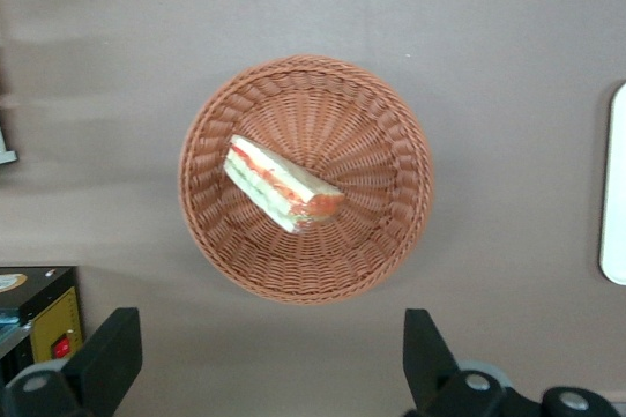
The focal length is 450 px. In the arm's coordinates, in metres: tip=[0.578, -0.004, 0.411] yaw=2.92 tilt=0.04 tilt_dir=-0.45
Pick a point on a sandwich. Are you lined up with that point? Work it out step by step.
Sandwich: at (281, 183)
Where the gripper would land: (308, 172)
Error right in the image ≈ -0.027 m
Error up in the image ≈ -0.006 m
Image right, in the arm's axes = (cos(yaw), sin(yaw)) = (cos(2.92), sin(2.92)) = (-0.976, 0.220)
Image up, in the arm's axes = (-sin(yaw), cos(yaw)) = (-0.220, -0.976)
Move = error right × image right + error up × image up = -0.027 × (-0.976, 0.220) + (-0.006) × (-0.220, -0.976) = (0.028, 0.000) m
Target = tip + move = (0.578, -0.004) + (0.028, 0.000) = (0.606, -0.004) m
Distance to move = √(0.028² + 0.000²) = 0.028 m
Lined up (within 0.02 m)? 0.028 ≥ 0.02, so no
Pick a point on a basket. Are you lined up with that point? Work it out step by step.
Basket: at (335, 138)
Where the gripper would land: (308, 172)
Error right in the image ≈ 0.031 m
Error up in the image ≈ 0.033 m
Image right, in the arm's axes = (cos(yaw), sin(yaw)) = (cos(2.92), sin(2.92)) = (-0.976, 0.220)
Image up, in the arm's axes = (-sin(yaw), cos(yaw)) = (-0.220, -0.976)
Move = error right × image right + error up × image up = 0.031 × (-0.976, 0.220) + 0.033 × (-0.220, -0.976) = (-0.038, -0.025) m
Target = tip + move = (0.578, -0.004) + (-0.038, -0.025) = (0.540, -0.029) m
Distance to move = √((-0.038)² + (-0.025)²) = 0.045 m
Lined up (within 0.02 m)? 0.045 ≥ 0.02, so no
